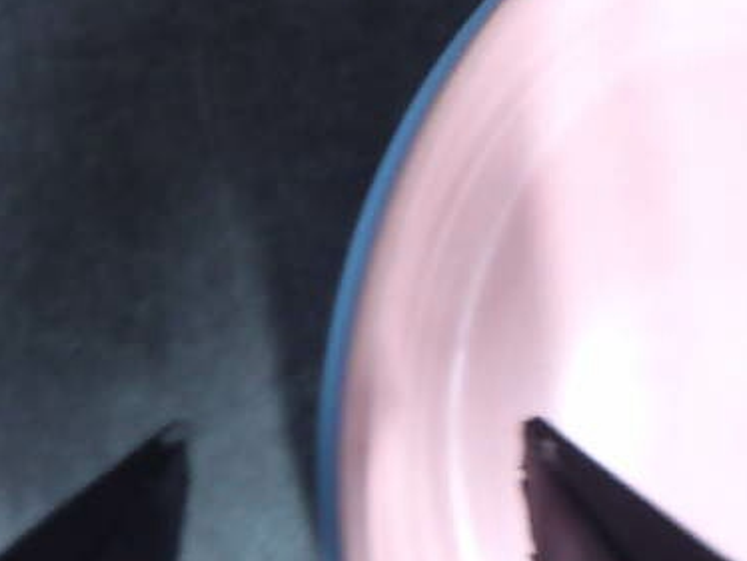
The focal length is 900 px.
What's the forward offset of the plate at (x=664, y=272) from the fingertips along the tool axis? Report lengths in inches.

around 2.2 in

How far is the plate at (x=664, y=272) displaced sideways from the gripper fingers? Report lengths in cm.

right 5.8 cm

